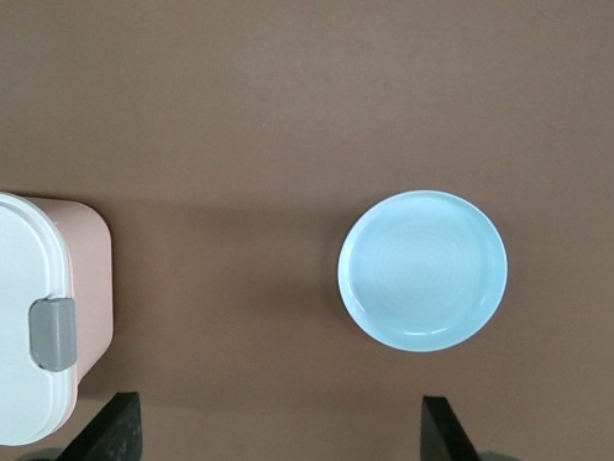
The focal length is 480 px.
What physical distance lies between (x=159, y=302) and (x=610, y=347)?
1.738 feet

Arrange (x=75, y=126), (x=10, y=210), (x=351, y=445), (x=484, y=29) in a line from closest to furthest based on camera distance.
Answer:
(x=10, y=210), (x=484, y=29), (x=75, y=126), (x=351, y=445)

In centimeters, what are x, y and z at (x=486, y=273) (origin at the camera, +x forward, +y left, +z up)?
(52.6, -19.9, -4.8)

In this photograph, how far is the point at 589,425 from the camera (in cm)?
55.6

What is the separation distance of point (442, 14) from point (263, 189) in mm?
264

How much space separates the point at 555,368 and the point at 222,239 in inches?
16.36

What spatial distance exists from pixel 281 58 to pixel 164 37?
12.9 centimetres

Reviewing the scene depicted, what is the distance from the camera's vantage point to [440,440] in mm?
122

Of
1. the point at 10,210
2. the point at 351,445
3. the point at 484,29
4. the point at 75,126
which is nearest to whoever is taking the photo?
the point at 10,210

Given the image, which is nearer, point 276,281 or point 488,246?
point 488,246

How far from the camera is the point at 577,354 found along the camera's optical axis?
542mm

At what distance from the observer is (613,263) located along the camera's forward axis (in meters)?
0.520

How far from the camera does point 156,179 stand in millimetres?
549

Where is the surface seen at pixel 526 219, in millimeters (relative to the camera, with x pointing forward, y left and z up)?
(520, -242, 12)

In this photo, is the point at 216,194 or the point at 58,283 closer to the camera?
the point at 58,283

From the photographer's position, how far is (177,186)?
0.548 meters

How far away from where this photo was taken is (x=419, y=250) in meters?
0.533

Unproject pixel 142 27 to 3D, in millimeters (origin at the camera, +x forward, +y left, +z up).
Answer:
(519, 178, 219)

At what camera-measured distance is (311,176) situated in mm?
533

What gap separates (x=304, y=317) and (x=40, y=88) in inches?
15.65

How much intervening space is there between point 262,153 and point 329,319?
0.676 ft

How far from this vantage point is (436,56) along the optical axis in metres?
0.498

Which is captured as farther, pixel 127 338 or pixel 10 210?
pixel 127 338
